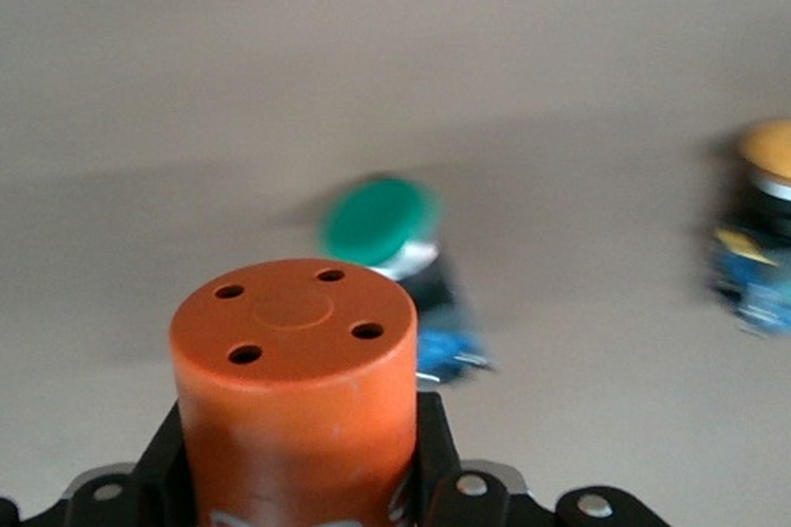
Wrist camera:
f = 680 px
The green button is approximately 40 mm in width.
